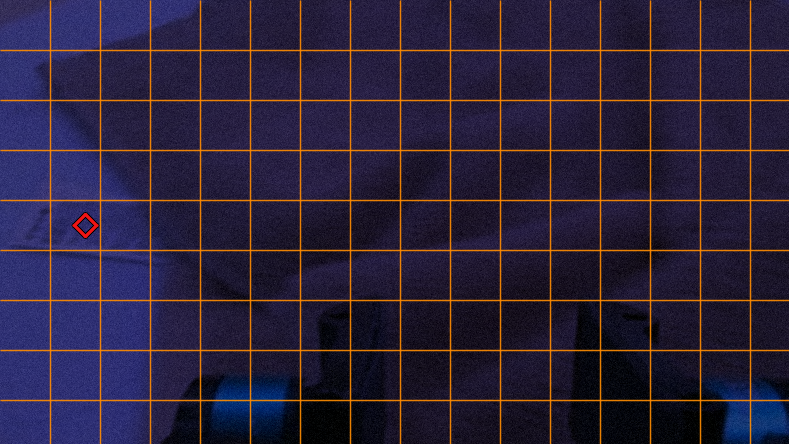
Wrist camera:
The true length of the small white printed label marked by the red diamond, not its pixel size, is 45 mm.
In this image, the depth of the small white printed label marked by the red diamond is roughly 233 mm.
